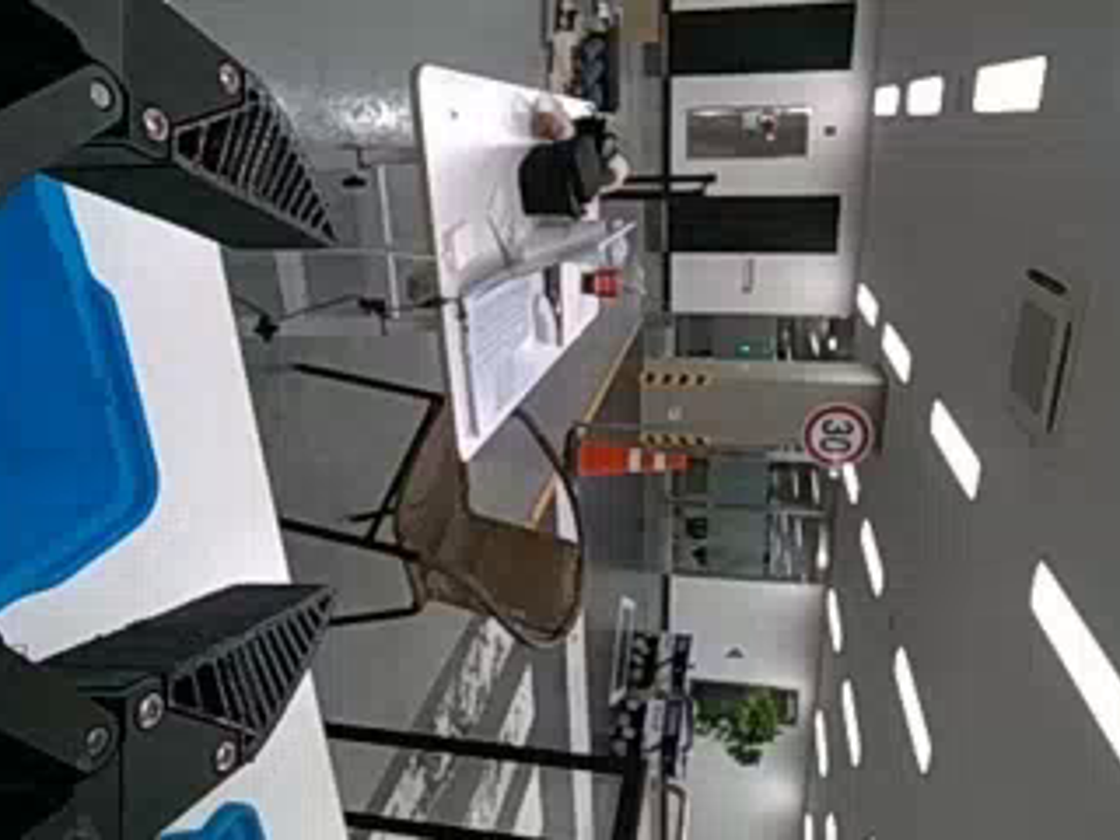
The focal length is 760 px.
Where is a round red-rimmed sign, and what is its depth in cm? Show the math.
Pixel: (838, 425)
Edges: (806, 435), (873, 435)
Apparent size = 873 - 806 = 67 px
Physical size: about 43.4 cm
Distance from the camera = focal length * physical size / apparent size = 760 * 43.4 / 67 = 492.3 cm
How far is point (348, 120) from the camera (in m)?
2.253
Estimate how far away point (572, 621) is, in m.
1.951
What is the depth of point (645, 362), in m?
9.008
